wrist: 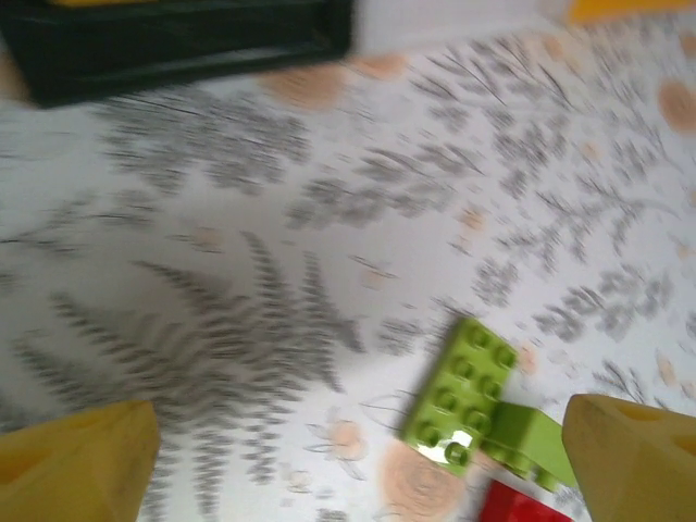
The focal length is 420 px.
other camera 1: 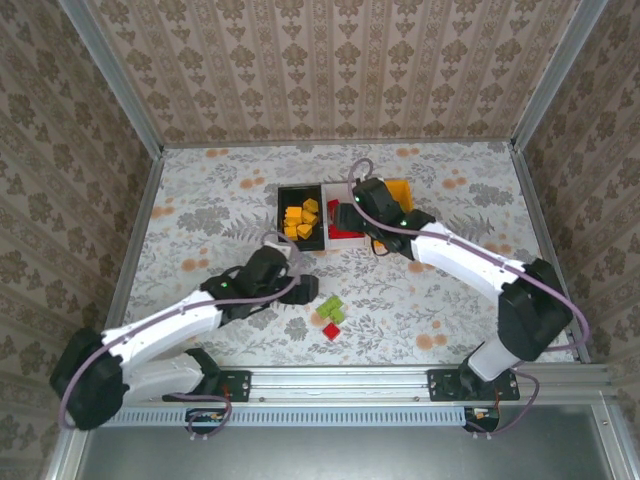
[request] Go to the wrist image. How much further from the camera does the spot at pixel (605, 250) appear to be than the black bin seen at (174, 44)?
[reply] approx. 3.7 in
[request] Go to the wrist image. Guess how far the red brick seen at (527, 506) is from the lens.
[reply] approx. 7.1 in
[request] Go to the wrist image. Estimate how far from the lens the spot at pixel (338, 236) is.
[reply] approx. 7.5 in
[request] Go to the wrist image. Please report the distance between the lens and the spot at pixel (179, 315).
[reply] approx. 6.5 in
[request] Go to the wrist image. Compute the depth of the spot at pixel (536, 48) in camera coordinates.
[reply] approx. 9.9 in
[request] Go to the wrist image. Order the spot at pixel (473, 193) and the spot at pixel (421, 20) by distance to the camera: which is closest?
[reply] the spot at pixel (421, 20)
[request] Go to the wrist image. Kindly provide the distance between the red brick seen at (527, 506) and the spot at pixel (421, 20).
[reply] approx. 8.4 in
